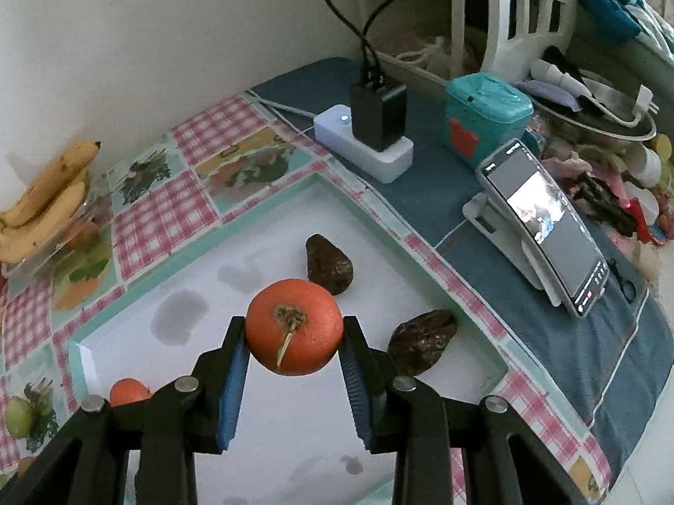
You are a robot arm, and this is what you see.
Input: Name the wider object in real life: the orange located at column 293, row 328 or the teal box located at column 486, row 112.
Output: the teal box
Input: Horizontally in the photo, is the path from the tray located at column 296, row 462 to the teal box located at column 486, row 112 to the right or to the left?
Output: right
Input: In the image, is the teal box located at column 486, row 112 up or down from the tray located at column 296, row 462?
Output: up
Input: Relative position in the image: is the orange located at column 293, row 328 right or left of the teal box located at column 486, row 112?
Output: left
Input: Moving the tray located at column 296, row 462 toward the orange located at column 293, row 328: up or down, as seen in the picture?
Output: up
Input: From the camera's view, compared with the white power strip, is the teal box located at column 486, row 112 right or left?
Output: right
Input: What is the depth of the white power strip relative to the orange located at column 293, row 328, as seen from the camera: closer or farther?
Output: farther
